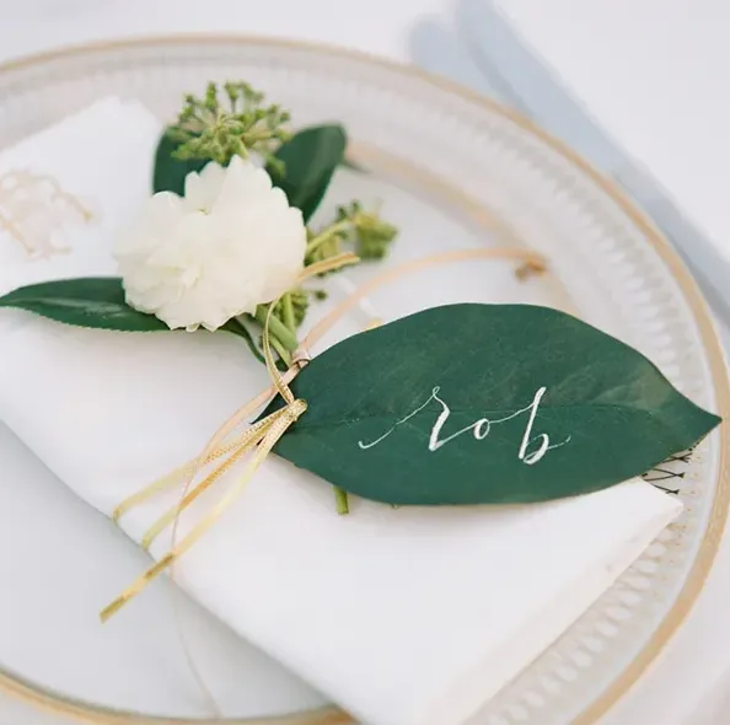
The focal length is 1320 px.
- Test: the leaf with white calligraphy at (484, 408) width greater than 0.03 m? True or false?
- true
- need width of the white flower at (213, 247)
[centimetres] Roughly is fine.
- 5 cm
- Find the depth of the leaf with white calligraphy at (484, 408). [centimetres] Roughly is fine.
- 34 cm
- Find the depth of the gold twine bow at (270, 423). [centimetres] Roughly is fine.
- 34 cm
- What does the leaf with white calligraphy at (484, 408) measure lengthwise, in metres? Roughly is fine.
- 0.12 m
